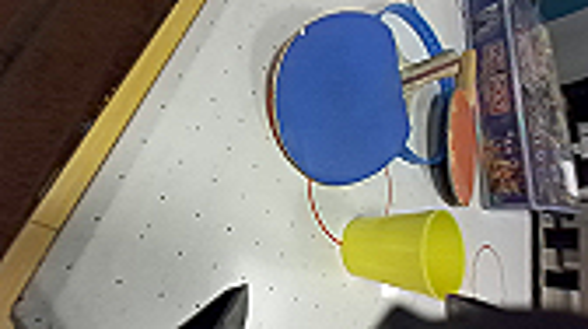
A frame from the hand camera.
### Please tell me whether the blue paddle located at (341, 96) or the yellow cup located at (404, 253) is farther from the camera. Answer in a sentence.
The blue paddle, it's more distant.

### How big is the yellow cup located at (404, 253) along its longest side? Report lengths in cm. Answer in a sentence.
That's around 10.7cm.

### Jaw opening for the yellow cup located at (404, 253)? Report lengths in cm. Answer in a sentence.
My estimate is 5.4cm.

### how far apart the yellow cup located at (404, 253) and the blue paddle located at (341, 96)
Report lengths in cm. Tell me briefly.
Best guess: 14.5cm.

